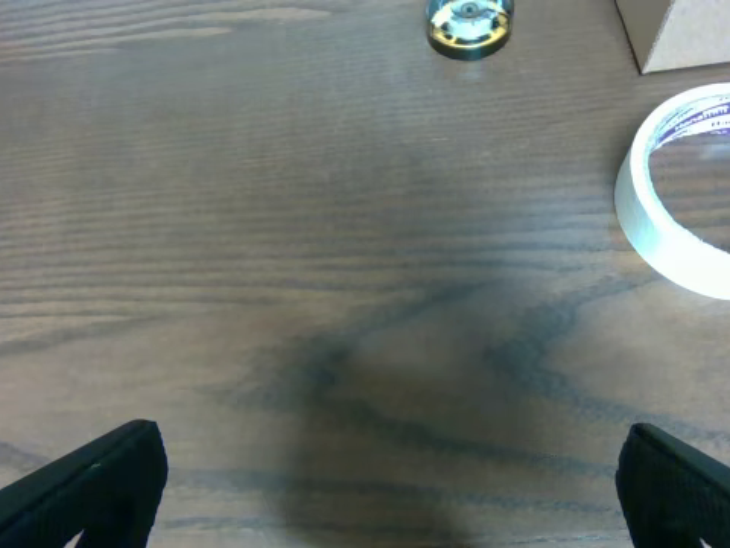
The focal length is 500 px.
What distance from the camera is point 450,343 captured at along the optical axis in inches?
7.95

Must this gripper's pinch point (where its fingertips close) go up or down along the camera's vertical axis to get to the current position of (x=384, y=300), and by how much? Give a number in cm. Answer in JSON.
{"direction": "up", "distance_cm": 2.2}

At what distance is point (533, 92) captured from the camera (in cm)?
24.4

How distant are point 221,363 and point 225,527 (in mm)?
65

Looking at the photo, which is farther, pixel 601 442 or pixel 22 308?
pixel 22 308

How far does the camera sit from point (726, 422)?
0.17m

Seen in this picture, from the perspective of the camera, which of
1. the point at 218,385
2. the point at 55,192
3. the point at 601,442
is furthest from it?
the point at 55,192

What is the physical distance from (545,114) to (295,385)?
0.569 feet

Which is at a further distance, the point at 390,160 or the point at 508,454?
the point at 390,160

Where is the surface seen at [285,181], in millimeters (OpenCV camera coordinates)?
(-40, -46, 249)

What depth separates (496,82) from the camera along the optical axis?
25.1 cm

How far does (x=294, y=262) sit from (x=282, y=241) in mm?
13

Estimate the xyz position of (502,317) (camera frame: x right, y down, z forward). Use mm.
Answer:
(57, 18, 202)

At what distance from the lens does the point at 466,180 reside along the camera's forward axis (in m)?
0.23

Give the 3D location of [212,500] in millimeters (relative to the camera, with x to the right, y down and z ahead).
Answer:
(-60, 88, 195)

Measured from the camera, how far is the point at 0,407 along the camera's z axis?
227 millimetres

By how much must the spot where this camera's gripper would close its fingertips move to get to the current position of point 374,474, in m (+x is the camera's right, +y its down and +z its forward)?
(0.001, 0.042, 0.092)

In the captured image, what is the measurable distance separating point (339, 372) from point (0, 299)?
0.586 feet

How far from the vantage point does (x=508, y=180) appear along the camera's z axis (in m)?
0.23

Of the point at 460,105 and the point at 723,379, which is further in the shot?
the point at 460,105

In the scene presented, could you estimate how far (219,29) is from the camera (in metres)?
0.30

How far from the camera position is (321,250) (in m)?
0.23

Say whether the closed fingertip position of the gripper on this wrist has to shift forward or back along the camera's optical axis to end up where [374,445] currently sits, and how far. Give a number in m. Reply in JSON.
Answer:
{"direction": "forward", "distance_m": 0.096}

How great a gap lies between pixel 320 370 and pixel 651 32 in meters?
0.21

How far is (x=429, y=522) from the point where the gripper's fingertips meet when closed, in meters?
0.10

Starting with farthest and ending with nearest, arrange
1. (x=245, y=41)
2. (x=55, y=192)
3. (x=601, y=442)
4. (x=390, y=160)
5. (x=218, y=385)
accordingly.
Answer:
(x=245, y=41) > (x=55, y=192) > (x=390, y=160) > (x=218, y=385) > (x=601, y=442)
